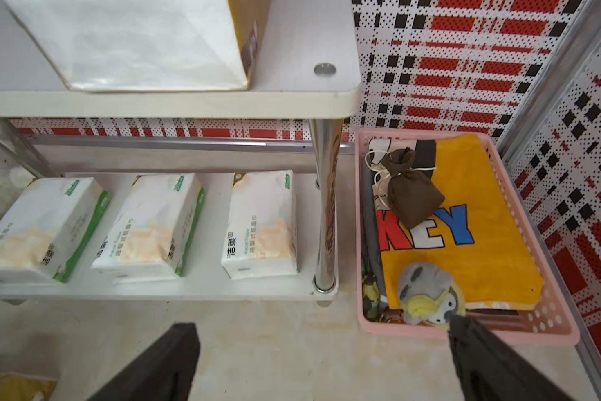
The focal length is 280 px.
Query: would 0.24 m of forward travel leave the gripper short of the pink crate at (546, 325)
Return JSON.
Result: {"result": false}
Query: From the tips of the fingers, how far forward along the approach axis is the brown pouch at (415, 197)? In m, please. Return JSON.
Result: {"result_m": 0.298}
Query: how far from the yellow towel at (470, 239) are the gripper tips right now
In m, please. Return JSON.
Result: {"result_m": 0.369}
